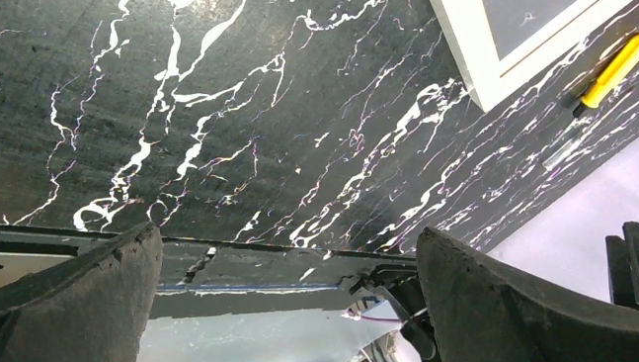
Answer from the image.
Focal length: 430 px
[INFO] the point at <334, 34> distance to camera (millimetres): 263
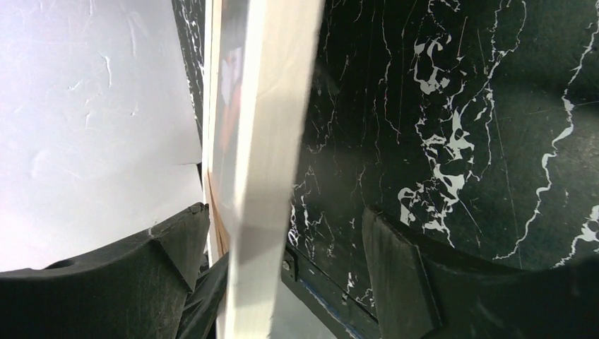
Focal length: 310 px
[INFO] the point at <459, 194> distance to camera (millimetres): 254
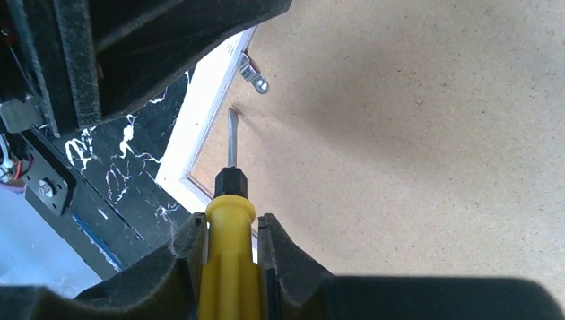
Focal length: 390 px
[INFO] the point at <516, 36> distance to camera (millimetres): 131
